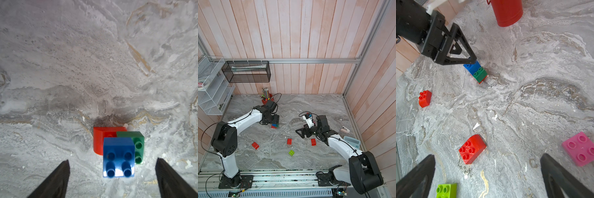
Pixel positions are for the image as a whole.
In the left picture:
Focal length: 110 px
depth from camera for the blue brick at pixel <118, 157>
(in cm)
10.6 cm.

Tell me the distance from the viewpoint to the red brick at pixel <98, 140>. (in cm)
14.5 cm.

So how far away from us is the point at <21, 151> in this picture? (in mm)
173 mm.

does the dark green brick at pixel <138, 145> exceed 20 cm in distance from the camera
No.

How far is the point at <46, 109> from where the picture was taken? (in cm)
16.6 cm.

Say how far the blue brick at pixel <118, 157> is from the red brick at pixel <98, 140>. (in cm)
4.4 cm.

